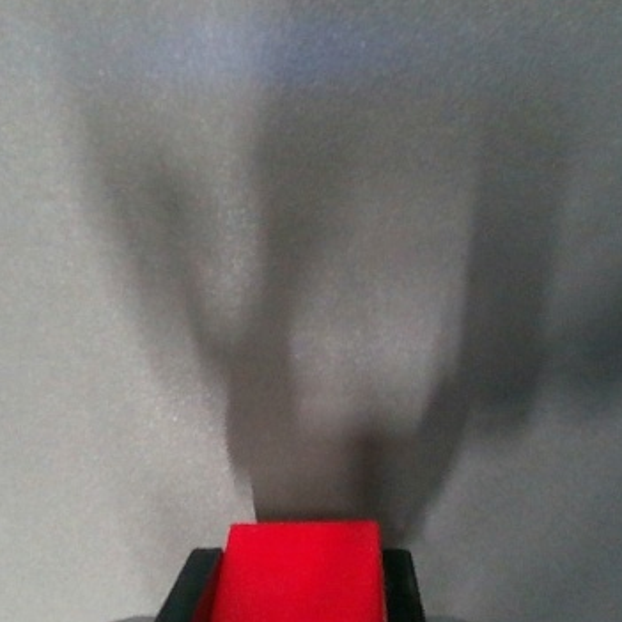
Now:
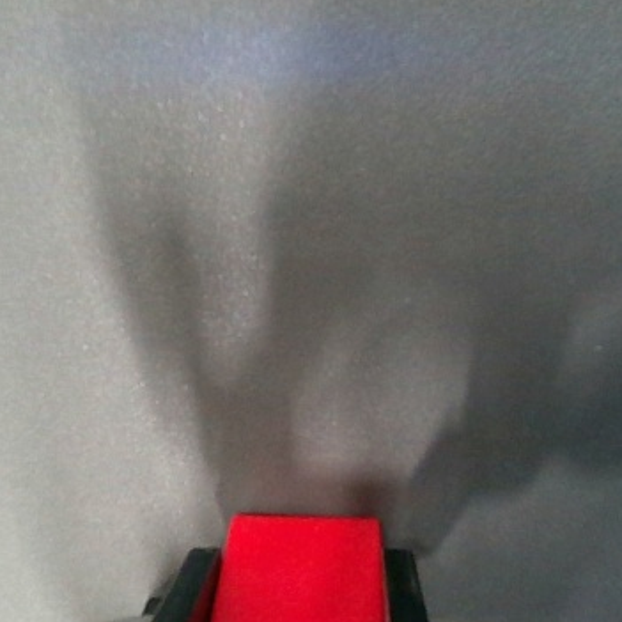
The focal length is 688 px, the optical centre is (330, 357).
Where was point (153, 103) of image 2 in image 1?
[240, 221]
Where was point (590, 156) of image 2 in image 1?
out of view
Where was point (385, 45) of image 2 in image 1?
[443, 167]
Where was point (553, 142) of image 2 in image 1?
[589, 239]
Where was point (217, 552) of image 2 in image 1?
on the gripper
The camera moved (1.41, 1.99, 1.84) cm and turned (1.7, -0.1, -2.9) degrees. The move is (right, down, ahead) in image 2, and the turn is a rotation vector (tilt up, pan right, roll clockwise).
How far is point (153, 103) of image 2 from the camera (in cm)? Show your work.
In image 1: (240, 221)
Lens distortion: small
Corrected for the turn = (240, 221) rotated by (-1.7, 0.1, 2.9) degrees = (248, 238)
Parallax in y = 238 - 103 = 135 px
Pixels from centre = 238 - 357 = -119 px
Depth = (focal length · move down - pixels from centre · move ahead) / parallax = (688 · 1.99 - (-119) · 1.84) / 135 = (1369.12 - (-218.96)) / 135 = 1588.08 / 135 = 11.8 cm
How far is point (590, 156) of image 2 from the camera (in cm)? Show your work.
In image 1: out of view, so can't triangulate
Depth ≈ 11.6 cm
